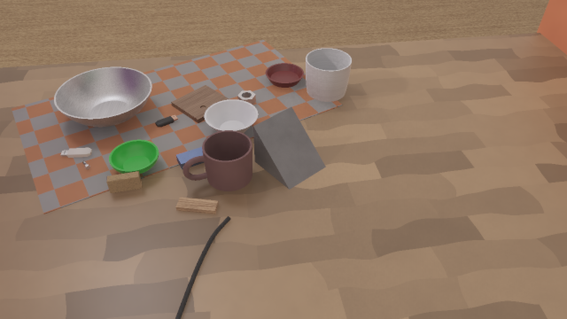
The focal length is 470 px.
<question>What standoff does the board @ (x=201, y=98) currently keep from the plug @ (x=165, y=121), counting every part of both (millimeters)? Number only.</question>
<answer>19</answer>
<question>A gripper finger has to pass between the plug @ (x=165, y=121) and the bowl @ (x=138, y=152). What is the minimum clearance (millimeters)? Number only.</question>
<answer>72</answer>
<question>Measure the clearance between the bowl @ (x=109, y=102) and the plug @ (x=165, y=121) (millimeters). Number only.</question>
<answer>36</answer>
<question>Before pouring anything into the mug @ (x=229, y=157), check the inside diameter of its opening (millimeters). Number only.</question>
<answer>75</answer>
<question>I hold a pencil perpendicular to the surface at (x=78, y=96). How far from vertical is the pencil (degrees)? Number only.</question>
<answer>48</answer>
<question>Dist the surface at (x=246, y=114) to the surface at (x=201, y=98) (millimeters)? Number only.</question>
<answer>117</answer>
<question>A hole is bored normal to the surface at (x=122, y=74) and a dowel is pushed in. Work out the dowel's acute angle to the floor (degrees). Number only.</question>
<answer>29</answer>
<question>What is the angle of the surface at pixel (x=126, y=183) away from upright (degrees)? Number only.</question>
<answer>1</answer>
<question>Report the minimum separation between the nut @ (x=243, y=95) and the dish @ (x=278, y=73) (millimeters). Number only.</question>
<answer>58</answer>
